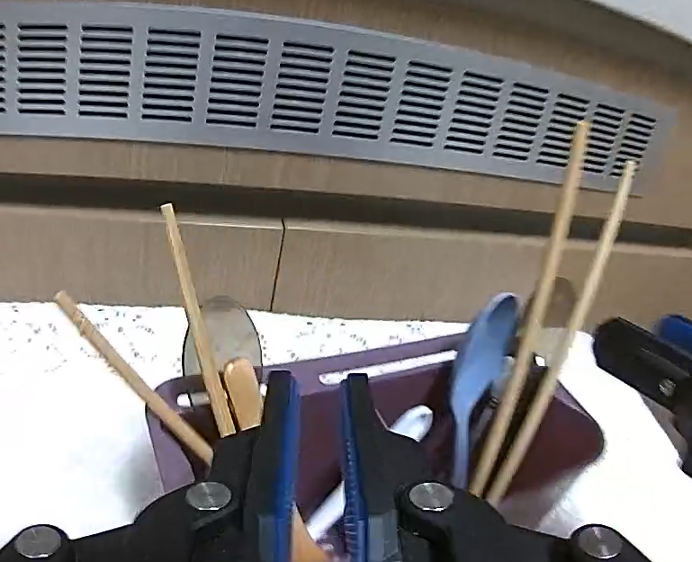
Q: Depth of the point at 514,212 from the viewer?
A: ~16.1 in
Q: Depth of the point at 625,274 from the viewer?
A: ~18.5 in
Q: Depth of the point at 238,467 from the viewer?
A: ~3.7 in
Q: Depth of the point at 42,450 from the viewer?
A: ~10.8 in
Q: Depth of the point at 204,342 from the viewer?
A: ~7.6 in
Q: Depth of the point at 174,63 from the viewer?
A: ~11.0 in
